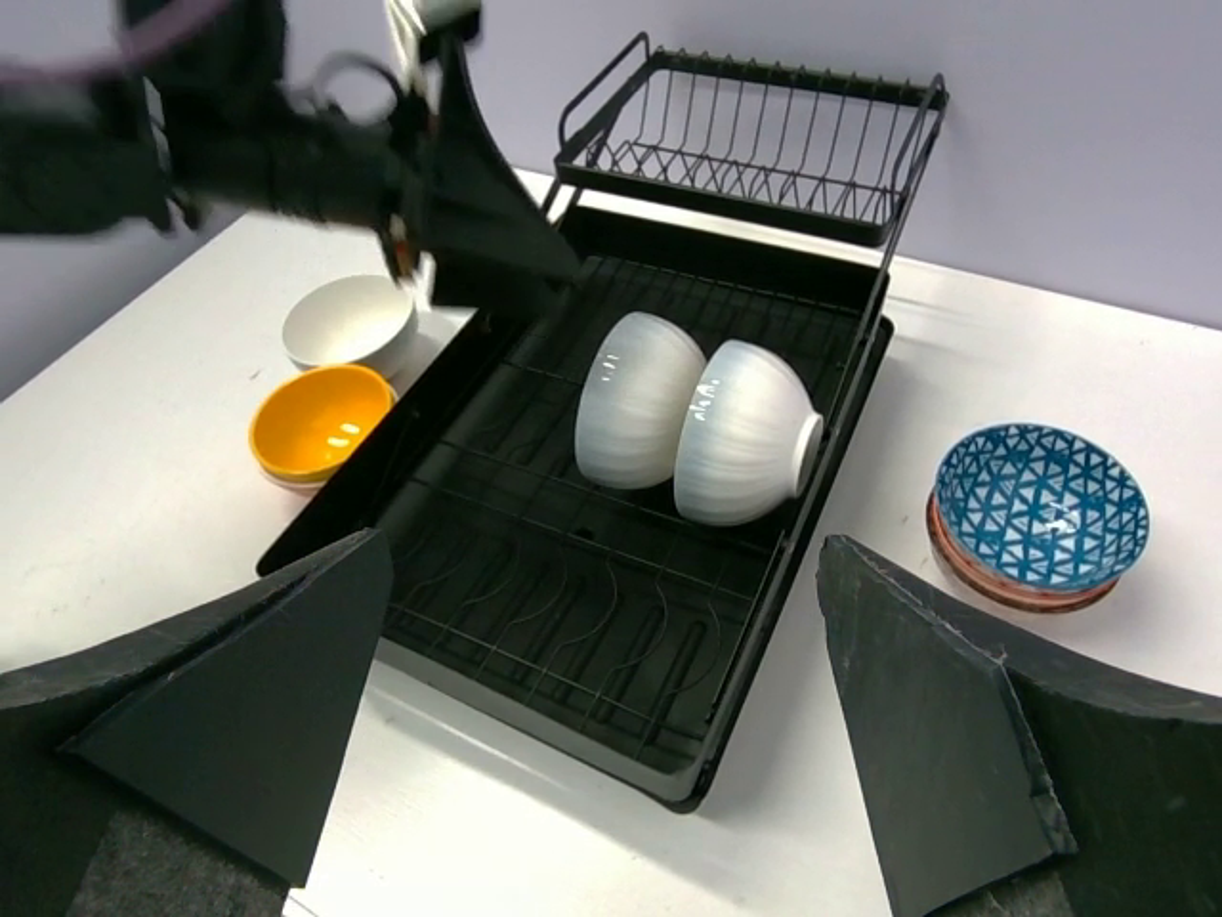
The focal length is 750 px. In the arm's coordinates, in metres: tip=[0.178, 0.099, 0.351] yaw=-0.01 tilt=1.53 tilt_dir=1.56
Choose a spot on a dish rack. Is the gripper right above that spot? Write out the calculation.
Dish rack: at (562, 602)
Going straight down, the gripper lands at: (687, 862)
Offset right in the picture ≈ -0.077 m
Offset up in the picture ≈ 0.154 m
Picture right, in the arm's axes = (cos(yaw), sin(yaw)) = (cos(-0.01), sin(-0.01)) = (1.000, -0.010)
Picture up, in the arm's axes = (-sin(yaw), cos(yaw)) = (0.010, 1.000)
Move = offset right × picture right + offset up × picture up = -0.077 × (1.000, -0.010) + 0.154 × (0.010, 1.000) = (-0.075, 0.155) m
Goal = tip + move = (0.178, 0.099) + (-0.075, 0.155) = (0.103, 0.254) m
Length of the move = √((-0.075)² + 0.155²) = 0.172 m
Lined up (within 0.02 m)? 0.172 ≥ 0.02, so no
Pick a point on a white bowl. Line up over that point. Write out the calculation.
White bowl: at (646, 367)
Going straight down, the gripper lands at: (687, 862)
Offset right in the picture ≈ -0.007 m
Offset up in the picture ≈ 0.243 m
Picture right, in the arm's axes = (cos(yaw), sin(yaw)) = (cos(-0.01), sin(-0.01)) = (1.000, -0.010)
Picture up, in the arm's axes = (-sin(yaw), cos(yaw)) = (0.010, 1.000)
Move = offset right × picture right + offset up × picture up = -0.007 × (1.000, -0.010) + 0.243 × (0.010, 1.000) = (-0.005, 0.243) m
Goal = tip + move = (0.178, 0.099) + (-0.005, 0.243) = (0.173, 0.342) m
Length of the move = √((-0.005)² + 0.243²) = 0.243 m
Already lined up (within 0.02 m)? 0.243 ≥ 0.02, so no
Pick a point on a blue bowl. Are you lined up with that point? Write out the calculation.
Blue bowl: at (1037, 505)
Going straight down, the gripper lands at: (687, 862)
Offset right in the picture ≈ 0.242 m
Offset up in the picture ≈ 0.200 m
Picture right, in the arm's axes = (cos(yaw), sin(yaw)) = (cos(-0.01), sin(-0.01)) = (1.000, -0.010)
Picture up, in the arm's axes = (-sin(yaw), cos(yaw)) = (0.010, 1.000)
Move = offset right × picture right + offset up × picture up = 0.242 × (1.000, -0.010) + 0.200 × (0.010, 1.000) = (0.244, 0.198) m
Goal = tip + move = (0.178, 0.099) + (0.244, 0.198) = (0.422, 0.297) m
Length of the move = √(0.244² + 0.198²) = 0.314 m
Lined up (within 0.02 m)? 0.314 ≥ 0.02, so no
